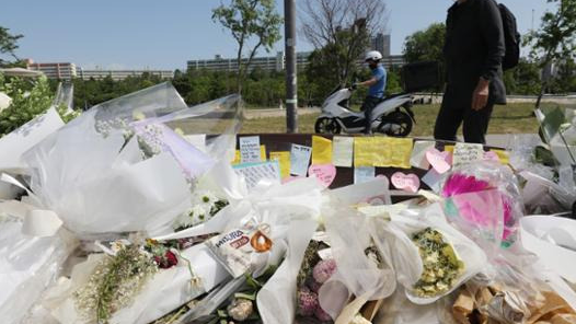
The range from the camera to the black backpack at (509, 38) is 3.0 meters.
